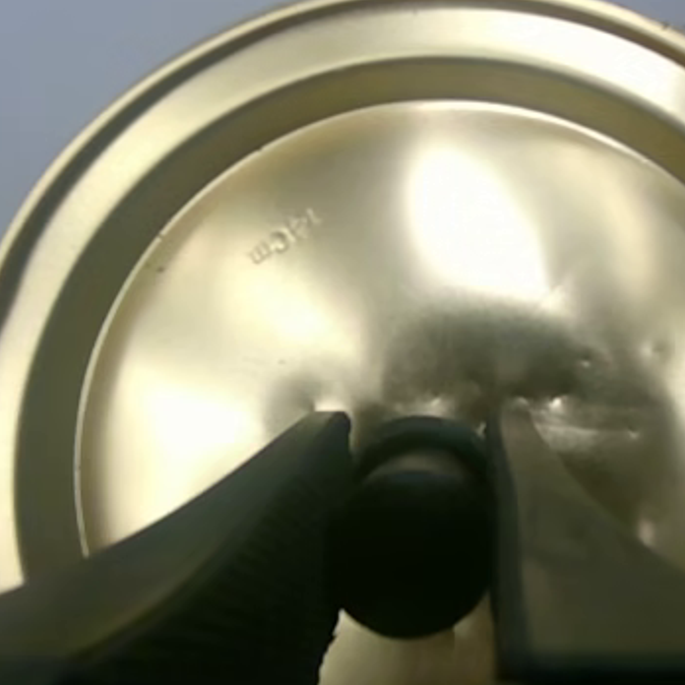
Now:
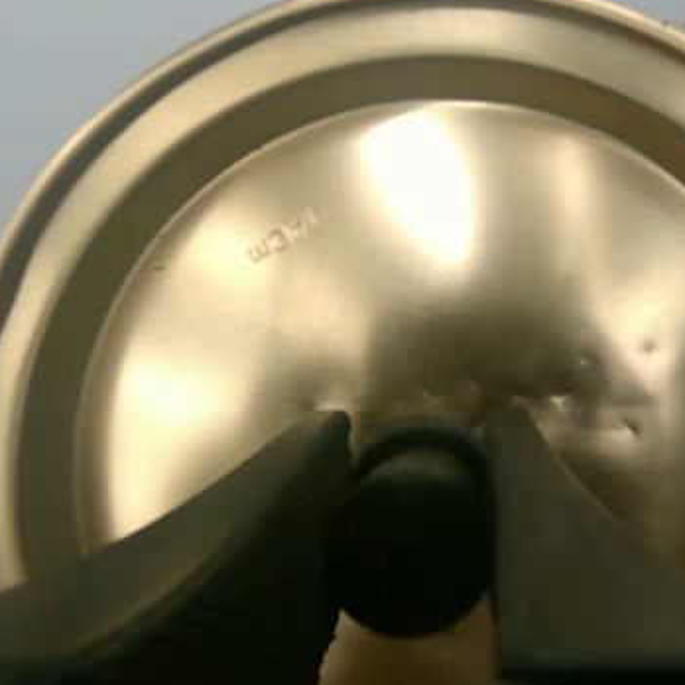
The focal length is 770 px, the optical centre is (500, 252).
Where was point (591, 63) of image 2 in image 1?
moved
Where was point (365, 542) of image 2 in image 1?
moved
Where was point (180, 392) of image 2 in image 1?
moved
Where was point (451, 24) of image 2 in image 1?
moved
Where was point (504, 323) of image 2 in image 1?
moved
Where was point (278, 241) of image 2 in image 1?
moved
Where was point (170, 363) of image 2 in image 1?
moved
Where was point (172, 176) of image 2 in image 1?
moved
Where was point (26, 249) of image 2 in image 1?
moved
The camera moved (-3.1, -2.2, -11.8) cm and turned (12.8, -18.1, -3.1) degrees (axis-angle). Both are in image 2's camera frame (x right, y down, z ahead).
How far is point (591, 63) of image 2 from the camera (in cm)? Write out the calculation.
Match in image 1: it moved, so can't triangulate
Depth ~ 12.7 cm
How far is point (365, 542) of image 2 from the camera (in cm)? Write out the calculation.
Match in image 1: it moved, so can't triangulate
Depth ~ 10.8 cm
